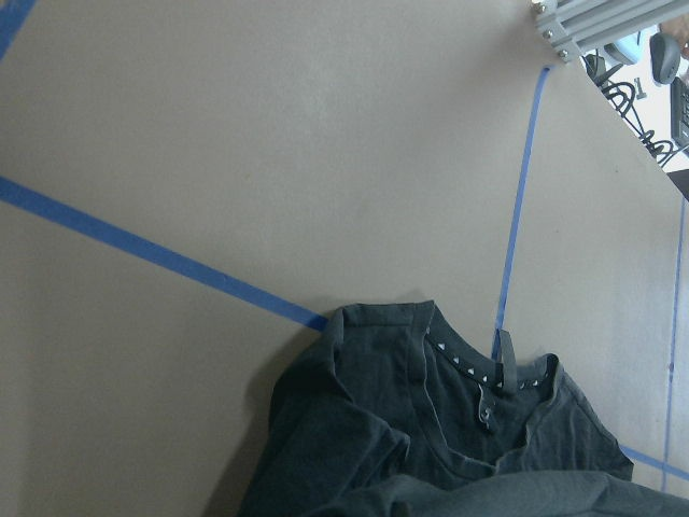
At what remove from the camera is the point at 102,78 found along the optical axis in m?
0.254

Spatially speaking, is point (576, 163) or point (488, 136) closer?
point (488, 136)

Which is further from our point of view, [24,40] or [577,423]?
[577,423]

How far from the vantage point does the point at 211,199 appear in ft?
0.937

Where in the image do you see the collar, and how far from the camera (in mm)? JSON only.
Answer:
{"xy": [486, 377], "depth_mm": 420}

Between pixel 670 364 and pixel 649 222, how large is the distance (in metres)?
0.197

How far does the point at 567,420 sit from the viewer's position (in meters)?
0.490

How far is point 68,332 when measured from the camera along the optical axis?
0.773 ft

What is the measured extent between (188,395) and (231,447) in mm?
40

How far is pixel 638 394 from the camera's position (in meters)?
0.612

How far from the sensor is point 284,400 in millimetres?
294

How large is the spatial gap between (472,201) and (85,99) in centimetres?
30.4

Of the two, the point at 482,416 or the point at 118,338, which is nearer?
the point at 118,338

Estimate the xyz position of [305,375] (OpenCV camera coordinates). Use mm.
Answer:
(-23, 67, 295)

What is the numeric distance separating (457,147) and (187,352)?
0.921 ft

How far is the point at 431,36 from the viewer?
16.49 inches

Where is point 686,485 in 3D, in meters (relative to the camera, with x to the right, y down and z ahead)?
(0.471, 0.309, 0.685)

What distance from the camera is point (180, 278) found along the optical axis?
0.270 metres
